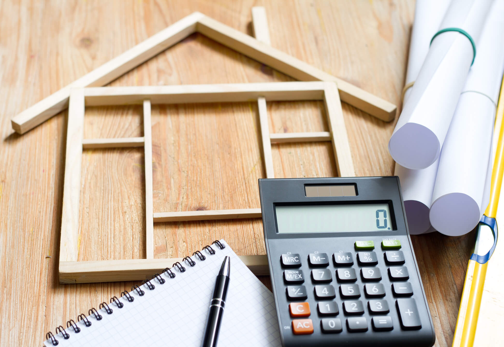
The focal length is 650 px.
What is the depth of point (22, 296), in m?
0.49
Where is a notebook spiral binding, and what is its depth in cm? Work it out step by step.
Location: (128, 295)
Edge pixels: (47, 339), (222, 244)
Apparent span = √((222 − 47)² + (339 − 244)²) = 199 px
Actual span ≈ 14.2 cm
Distance from the camera = focal length × actual span ÷ apparent span = 650 × 14.2 ÷ 199 = 46.4 cm
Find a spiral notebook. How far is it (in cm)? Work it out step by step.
Location: (181, 308)
Edge pixels: (46, 336), (271, 294)
Apparent span = √((271 − 46)² + (336 − 294)²) = 229 px
Actual span ≈ 16.0 cm
Distance from the camera = focal length × actual span ÷ apparent span = 650 × 16.0 ÷ 229 = 45.4 cm
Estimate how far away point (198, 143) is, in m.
0.58
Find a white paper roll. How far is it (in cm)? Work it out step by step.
Location: (417, 195)
Edge pixels: (417, 169), (418, 233)
Apparent span = √((418 − 417)² + (233 − 169)²) = 64 px
Actual span ≈ 5.1 cm
Distance from the camera = focal length × actual span ÷ apparent span = 650 × 5.1 ÷ 64 = 51.8 cm
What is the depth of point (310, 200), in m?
0.48
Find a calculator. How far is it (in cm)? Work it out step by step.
Location: (344, 264)
Edge pixels: (291, 179), (393, 345)
Apparent span = √((393 − 291)² + (345 − 179)²) = 195 px
Actual span ≈ 13.9 cm
Distance from the camera = focal length × actual span ÷ apparent span = 650 × 13.9 ÷ 195 = 46.3 cm
